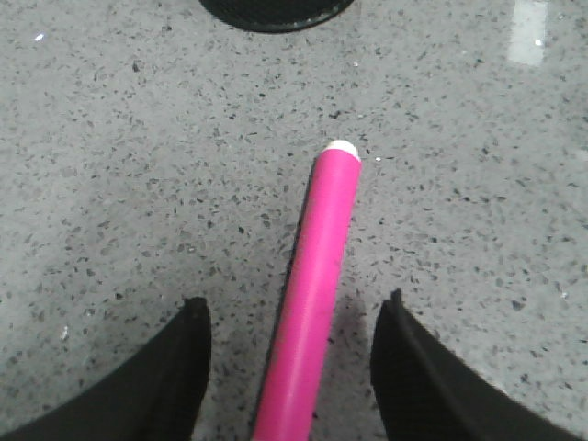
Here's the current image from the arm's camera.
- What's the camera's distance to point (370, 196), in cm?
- 16.1 cm.
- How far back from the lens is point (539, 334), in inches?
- 5.5 in.
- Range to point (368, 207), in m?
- 0.160 m.
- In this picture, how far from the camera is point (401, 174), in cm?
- 16.4 cm.
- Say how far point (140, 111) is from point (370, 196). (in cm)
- 9.7 cm.
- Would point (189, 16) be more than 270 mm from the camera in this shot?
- Nope.
